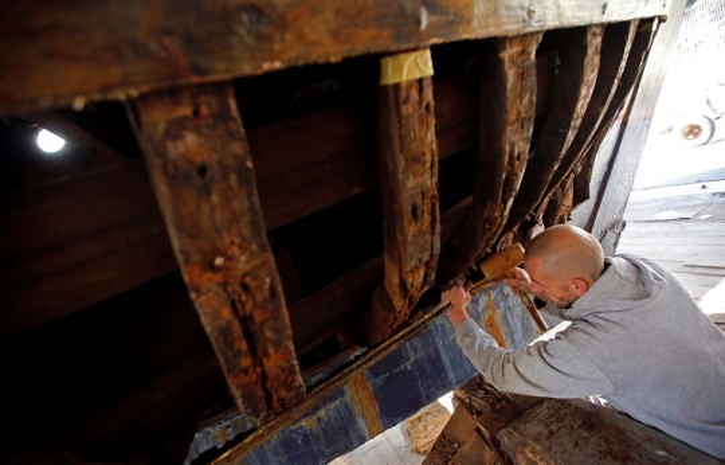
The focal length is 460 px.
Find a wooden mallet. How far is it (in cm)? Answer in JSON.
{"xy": [506, 270], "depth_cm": 150.6}
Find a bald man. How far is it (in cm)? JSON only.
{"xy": [611, 339], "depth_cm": 125.5}
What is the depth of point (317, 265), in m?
1.549
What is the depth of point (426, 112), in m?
0.851
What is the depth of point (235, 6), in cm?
62.6
